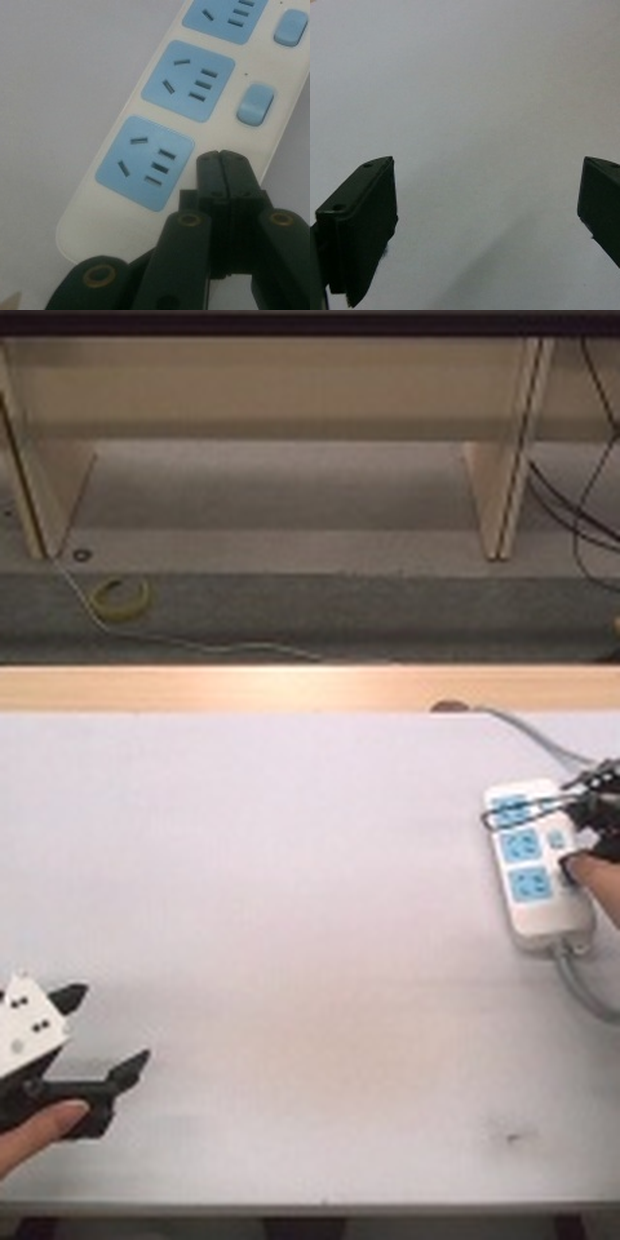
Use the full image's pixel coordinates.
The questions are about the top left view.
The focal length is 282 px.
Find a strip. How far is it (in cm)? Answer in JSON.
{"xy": [115, 213], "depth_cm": 11.7}
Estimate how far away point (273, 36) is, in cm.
13.1
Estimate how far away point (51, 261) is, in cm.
14.4
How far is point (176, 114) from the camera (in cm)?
12.5
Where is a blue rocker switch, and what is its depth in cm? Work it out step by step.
Position in the image: (256, 103)
Endpoints: (243, 99), (268, 110)
Apparent size = √((268 − 243)² + (110 − 99)²) = 27 px
Real size ≈ 1.2 cm
Distance from the camera = focal length × real size ÷ apparent size = 282 × 1.2 ÷ 27 = 12.5 cm
